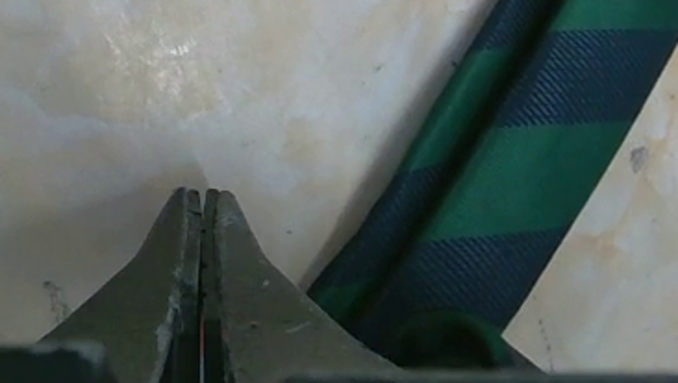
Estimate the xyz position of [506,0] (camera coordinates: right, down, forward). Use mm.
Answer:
(37, -44, 187)

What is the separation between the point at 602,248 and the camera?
0.220 meters

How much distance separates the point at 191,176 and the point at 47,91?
3.3 cm

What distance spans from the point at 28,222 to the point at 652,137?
16.4 cm

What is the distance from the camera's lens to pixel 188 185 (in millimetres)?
153

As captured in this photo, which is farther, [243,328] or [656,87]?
[656,87]

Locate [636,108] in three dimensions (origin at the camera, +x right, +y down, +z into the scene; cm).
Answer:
(6.9, -2.0, 20.3)

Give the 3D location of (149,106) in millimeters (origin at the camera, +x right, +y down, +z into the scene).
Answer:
(-36, -16, 146)

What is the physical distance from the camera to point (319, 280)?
6.72 inches

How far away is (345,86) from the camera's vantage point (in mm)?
170

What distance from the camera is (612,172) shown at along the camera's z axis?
219 millimetres

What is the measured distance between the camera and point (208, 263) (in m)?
0.110

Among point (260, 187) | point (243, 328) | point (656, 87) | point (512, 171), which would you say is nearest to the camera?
point (243, 328)

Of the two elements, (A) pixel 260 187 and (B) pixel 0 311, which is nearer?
(B) pixel 0 311

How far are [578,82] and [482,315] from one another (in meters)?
0.057

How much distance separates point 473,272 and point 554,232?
26 mm

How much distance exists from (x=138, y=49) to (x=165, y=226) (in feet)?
0.128

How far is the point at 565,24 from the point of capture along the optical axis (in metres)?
0.186

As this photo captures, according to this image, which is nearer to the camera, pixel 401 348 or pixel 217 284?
pixel 217 284

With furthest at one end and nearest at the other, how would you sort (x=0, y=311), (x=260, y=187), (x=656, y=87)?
1. (x=656, y=87)
2. (x=260, y=187)
3. (x=0, y=311)

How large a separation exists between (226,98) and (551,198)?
0.080 meters

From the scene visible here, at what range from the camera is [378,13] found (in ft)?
0.569

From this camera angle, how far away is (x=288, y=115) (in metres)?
0.163
